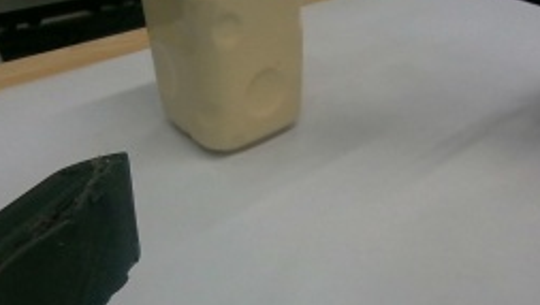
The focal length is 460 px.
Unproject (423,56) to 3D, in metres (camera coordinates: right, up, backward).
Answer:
(0.151, 0.094, -0.439)

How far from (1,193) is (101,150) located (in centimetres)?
6.3

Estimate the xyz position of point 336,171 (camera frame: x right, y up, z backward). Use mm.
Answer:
(44, -13, -303)

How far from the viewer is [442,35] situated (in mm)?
479

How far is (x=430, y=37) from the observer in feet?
1.560

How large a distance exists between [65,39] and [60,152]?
182.3 cm

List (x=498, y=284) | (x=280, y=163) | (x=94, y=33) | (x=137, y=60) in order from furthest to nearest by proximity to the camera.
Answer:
1. (x=94, y=33)
2. (x=137, y=60)
3. (x=280, y=163)
4. (x=498, y=284)

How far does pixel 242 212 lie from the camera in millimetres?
275

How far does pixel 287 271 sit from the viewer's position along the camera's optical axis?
0.784 feet

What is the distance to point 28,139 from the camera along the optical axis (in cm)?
33.9

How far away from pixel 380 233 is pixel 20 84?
35.4 centimetres

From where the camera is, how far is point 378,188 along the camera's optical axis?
0.289m

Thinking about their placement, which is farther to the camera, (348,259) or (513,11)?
(513,11)

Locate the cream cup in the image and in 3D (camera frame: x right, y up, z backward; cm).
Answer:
(223, 45), at (-2.5, 6.0, -26.6)

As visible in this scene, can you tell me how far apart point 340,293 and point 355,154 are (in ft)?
0.382

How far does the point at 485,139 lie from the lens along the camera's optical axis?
0.328m

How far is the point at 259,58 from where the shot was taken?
28.5 centimetres

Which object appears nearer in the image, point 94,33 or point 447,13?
point 447,13
